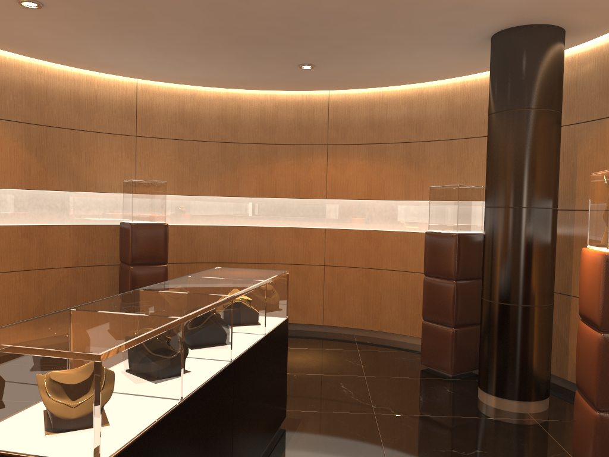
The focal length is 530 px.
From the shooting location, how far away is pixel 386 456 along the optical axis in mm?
3692

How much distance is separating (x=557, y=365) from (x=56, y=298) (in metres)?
5.61

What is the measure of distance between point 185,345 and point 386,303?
16.1ft

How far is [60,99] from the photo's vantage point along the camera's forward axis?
6.23 meters

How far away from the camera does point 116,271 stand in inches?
267

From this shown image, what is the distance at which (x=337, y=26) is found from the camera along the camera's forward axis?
460 centimetres

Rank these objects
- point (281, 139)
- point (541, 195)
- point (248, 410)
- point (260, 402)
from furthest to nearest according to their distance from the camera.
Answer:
point (281, 139)
point (541, 195)
point (260, 402)
point (248, 410)

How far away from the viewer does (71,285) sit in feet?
21.1

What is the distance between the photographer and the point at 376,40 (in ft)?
16.3

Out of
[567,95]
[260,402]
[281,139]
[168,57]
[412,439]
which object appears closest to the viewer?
[260,402]

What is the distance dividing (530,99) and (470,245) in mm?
1637

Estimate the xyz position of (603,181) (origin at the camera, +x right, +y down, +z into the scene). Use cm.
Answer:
(187, -29, 331)

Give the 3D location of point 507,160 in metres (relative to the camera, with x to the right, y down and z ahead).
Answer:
(1.75, -0.58, 4.56)

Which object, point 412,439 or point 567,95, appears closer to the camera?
point 412,439

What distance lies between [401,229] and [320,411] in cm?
305

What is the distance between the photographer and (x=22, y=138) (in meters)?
5.91

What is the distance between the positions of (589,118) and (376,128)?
8.84ft

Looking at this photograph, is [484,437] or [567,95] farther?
[567,95]

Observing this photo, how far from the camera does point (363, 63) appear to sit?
18.9 ft

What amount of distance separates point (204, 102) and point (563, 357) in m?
5.30

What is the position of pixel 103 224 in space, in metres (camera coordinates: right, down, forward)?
(-2.54, -0.05, 6.65)

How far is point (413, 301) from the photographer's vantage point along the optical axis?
22.2 ft
